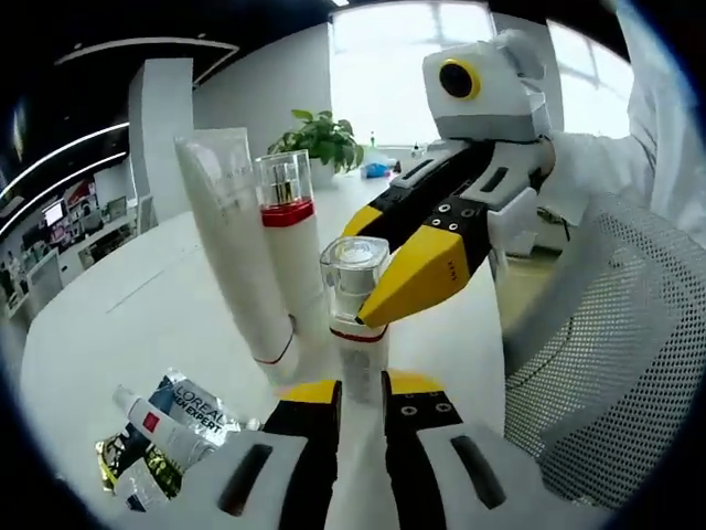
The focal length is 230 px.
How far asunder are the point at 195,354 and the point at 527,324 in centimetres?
33.7

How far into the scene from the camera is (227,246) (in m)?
0.11

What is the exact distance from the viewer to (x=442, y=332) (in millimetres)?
217

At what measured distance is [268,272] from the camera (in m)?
0.14

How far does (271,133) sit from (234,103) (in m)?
0.90

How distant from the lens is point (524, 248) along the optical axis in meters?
1.95

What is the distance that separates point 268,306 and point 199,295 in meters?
0.23

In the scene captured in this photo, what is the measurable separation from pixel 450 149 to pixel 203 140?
147 mm

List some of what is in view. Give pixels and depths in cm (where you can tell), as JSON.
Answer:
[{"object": "white bench", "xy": [132, 298]}, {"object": "clear-capped bottle", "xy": [355, 289]}, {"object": "small tube", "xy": [166, 431]}, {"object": "red-banded pump bottle", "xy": [292, 248], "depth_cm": 15.5}, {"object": "tall white tube", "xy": [237, 237], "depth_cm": 11.3}]

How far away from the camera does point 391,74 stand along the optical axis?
68.44 inches

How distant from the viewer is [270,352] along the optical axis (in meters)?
0.15

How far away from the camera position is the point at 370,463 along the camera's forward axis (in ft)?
0.37

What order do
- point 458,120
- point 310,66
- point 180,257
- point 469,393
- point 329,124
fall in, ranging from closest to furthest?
1. point 458,120
2. point 469,393
3. point 180,257
4. point 329,124
5. point 310,66

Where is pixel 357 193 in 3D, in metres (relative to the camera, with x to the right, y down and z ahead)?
(-0.004, -0.253, 0.804)

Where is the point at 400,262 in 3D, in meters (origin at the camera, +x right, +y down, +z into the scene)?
(0.017, -0.001, 0.093)

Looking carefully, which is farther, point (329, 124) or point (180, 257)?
point (329, 124)

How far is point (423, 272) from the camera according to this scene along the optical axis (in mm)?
87

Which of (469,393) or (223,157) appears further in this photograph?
(469,393)
